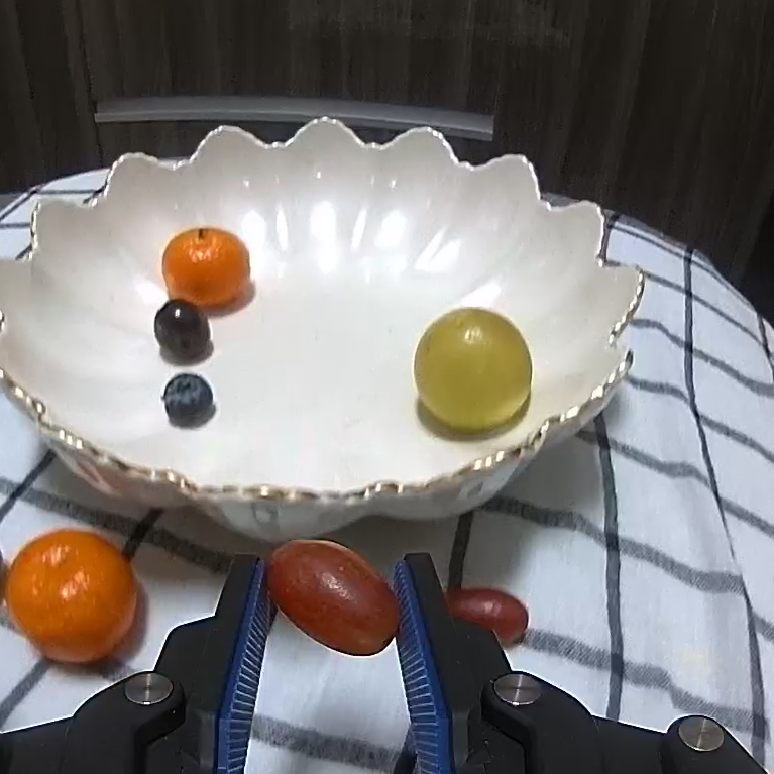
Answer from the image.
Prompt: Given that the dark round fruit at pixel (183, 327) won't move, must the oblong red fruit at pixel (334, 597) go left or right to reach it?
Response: left

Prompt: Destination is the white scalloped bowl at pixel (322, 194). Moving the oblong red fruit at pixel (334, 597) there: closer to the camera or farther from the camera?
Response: farther

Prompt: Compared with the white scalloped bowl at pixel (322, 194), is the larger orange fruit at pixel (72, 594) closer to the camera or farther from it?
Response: closer

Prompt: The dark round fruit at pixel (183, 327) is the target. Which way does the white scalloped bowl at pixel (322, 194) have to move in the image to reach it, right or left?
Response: left

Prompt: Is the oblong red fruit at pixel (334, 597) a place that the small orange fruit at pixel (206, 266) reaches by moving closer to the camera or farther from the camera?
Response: closer

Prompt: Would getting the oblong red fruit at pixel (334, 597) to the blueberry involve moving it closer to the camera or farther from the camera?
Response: farther

